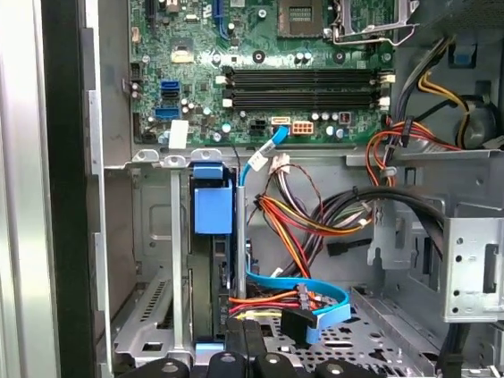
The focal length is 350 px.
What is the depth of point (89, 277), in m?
0.189
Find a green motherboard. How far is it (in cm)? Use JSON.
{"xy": [234, 56], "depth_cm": 32.4}
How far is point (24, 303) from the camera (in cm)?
37.1
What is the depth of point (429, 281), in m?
0.342
